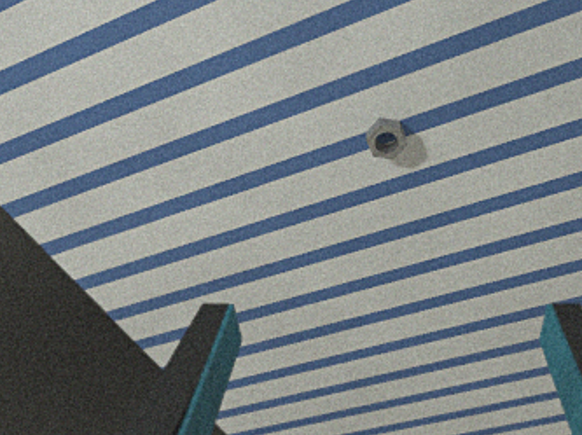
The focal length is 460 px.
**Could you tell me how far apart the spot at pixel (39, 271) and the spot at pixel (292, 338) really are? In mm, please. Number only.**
1633

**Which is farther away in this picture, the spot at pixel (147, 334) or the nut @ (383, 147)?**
spot at pixel (147, 334)

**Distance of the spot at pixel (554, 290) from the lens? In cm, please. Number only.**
24.2

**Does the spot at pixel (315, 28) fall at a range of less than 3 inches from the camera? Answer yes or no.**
no

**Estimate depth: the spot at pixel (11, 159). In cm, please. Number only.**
25.2

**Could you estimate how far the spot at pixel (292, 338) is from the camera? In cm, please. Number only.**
30.1

